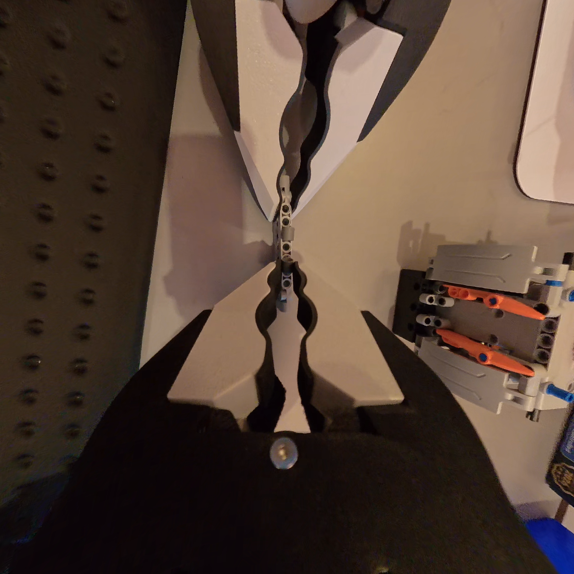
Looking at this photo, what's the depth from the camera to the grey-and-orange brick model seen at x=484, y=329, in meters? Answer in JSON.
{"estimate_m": 0.152}
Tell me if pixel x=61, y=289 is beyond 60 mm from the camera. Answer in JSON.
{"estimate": true}
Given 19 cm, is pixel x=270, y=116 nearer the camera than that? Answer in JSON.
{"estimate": true}
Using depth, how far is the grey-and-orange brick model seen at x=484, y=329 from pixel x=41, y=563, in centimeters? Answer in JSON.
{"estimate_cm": 20.0}
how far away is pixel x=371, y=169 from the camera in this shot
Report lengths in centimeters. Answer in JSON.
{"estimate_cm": 18.6}
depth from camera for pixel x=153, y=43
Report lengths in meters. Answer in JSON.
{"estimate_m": 0.132}
